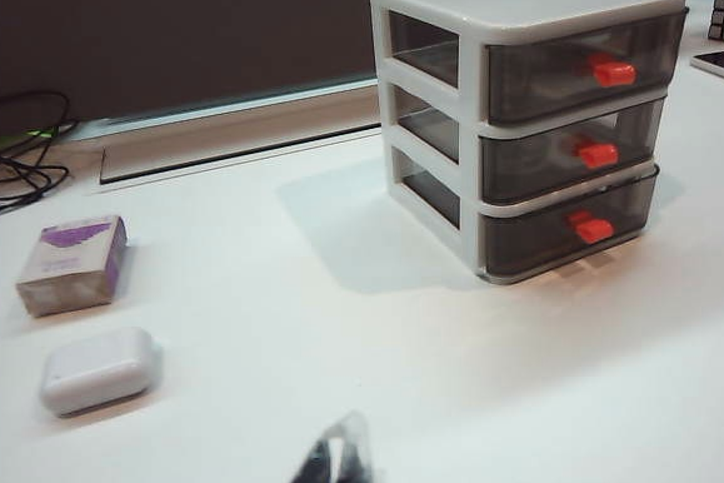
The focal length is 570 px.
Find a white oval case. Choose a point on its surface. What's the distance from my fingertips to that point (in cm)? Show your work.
Where the fingertips would meet: at (336, 465), depth ≈ 9.5 cm
White oval case: at (100, 369), depth ≈ 30.2 cm
Ahead = object depth − fingertip depth = 30.2 − 9.5 = 20.7 cm
Right of the fingertips ≈ -14.5 cm
Down from the fingertips ≈ 3.2 cm
Total distance = √(ahead² + right² + down²) = √(20.7² + (-14.5)² + 3.2²) = 25.5 cm
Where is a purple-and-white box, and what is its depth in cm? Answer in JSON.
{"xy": [73, 262], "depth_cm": 37.9}
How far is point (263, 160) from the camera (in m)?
0.563
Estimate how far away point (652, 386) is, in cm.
28.7
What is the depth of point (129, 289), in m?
0.393
